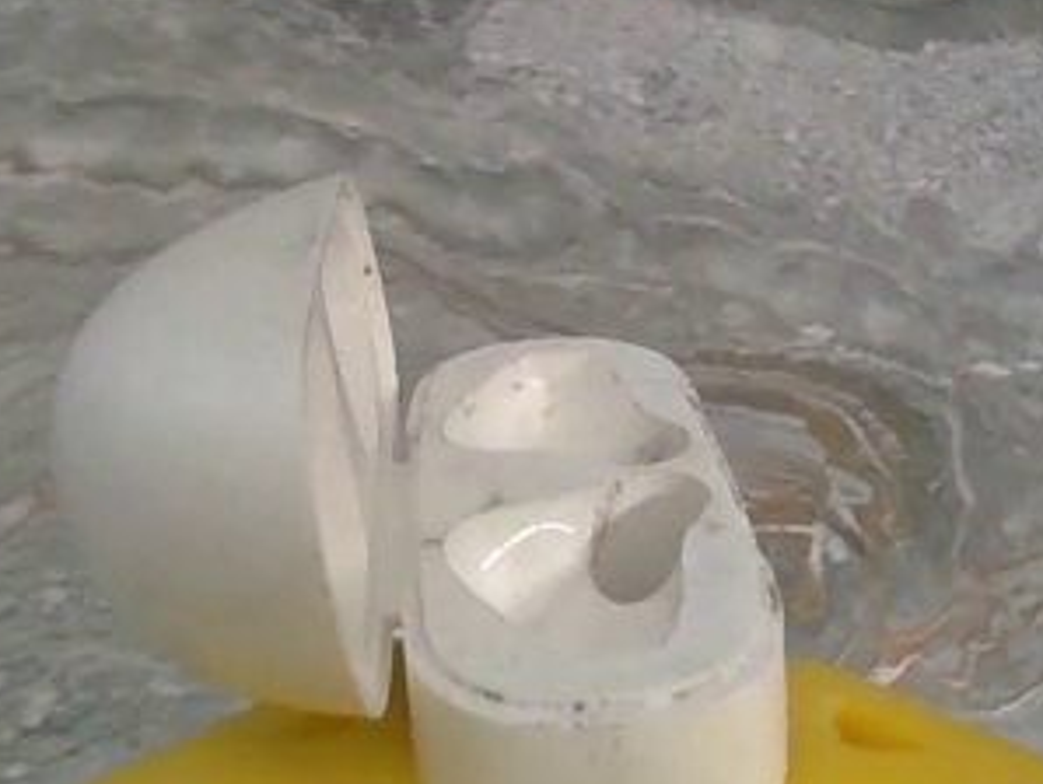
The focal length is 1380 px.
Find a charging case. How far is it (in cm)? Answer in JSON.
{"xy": [586, 708], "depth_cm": 6.2}
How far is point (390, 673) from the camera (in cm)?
7.5
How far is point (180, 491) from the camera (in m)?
0.066
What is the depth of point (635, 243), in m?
0.264
